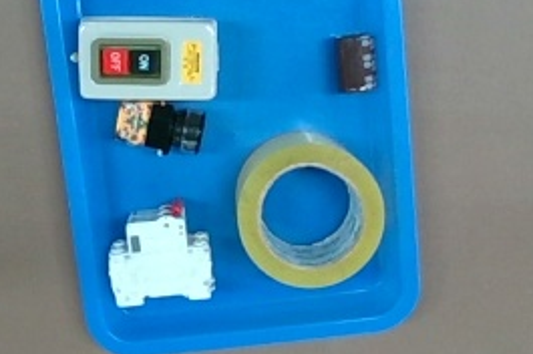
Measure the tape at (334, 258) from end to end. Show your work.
Physical size ≈ 11.8 cm
Edges: (311, 133), (311, 288)
Size in the image = 288 - 133 = 155 px
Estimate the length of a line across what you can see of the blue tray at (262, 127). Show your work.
Physical size ≈ 26.4 cm
Edges: (60, 150), (406, 111)
Size in the image = √((406 - 60)² + (150 - 111)²) = 348 px
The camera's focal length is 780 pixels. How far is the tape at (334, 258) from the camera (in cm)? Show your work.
Distance from the camera = focal length · physical size / size in the image = 780 · 11.8 / 155 = 59.4 cm
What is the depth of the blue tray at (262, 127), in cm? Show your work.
Distance from the camera = focal length · physical size / size in the image = 780 · 26.4 / 348 = 59.2 cm
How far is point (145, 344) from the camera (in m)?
0.623
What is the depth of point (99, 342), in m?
0.620
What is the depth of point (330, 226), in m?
0.634
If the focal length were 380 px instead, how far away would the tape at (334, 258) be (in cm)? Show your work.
Distance from the camera = focal length · physical size / size in the image = 380 · 11.8 / 155 = 28.9 cm
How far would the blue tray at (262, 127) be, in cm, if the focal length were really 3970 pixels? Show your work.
Distance from the camera = focal length · physical size / size in the image = 3970 · 26.4 / 348 = 301.2 cm
